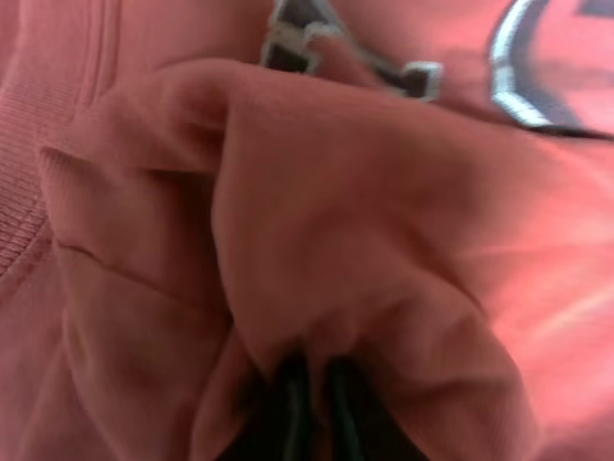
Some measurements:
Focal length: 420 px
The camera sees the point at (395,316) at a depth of 94 millimeters.
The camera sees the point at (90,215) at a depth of 91 millimeters.
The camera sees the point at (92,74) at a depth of 93 millimeters.
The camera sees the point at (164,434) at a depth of 93 millimeters.
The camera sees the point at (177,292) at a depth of 95 millimeters.
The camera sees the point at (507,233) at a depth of 99 millimeters.
